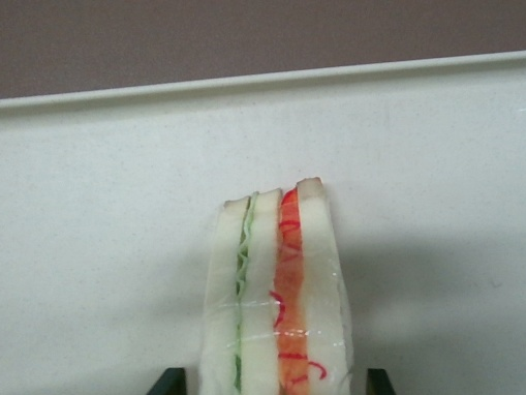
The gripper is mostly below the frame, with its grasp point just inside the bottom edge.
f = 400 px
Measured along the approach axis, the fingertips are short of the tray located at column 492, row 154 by 4 cm.
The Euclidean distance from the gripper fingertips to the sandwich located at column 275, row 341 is 5 cm.
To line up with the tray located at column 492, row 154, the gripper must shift right.
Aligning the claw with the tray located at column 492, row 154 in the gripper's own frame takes 10 cm right and 9 cm up.
